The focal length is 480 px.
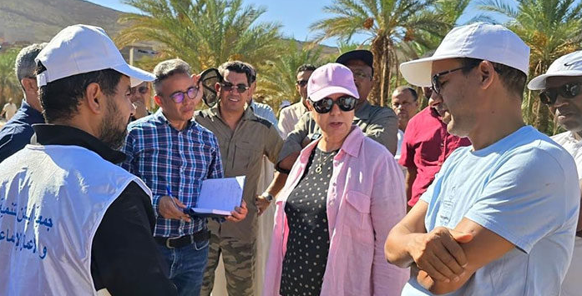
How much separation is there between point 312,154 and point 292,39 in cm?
1648

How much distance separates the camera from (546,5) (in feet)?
47.0

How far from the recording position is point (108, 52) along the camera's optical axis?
167cm

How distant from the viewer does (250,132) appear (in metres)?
4.12

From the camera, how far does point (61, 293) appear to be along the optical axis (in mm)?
1432

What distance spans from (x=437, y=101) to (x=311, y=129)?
1901 mm

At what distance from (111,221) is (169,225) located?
5.78 ft

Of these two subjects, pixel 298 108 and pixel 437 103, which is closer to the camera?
pixel 437 103

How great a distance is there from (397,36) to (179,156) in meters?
13.9

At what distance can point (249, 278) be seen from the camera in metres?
4.06

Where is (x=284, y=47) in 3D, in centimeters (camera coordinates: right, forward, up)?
(-25, 1806, 380)

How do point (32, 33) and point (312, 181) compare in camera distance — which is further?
point (32, 33)

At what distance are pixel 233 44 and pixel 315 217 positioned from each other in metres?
14.8

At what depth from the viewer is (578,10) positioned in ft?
47.2

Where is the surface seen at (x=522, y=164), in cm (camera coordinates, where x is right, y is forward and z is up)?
(73, 151, -5)

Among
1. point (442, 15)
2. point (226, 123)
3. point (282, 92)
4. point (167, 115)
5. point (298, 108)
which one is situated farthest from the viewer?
point (282, 92)

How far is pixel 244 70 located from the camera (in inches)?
164

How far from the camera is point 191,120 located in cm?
355

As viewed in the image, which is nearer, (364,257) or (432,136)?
(364,257)

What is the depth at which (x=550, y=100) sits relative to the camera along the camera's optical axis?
281 cm

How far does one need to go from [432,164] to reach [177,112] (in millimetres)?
1989

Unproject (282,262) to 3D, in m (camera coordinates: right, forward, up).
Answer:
(-0.05, 2.97, -0.71)

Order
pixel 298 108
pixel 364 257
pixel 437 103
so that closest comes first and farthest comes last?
pixel 437 103 → pixel 364 257 → pixel 298 108
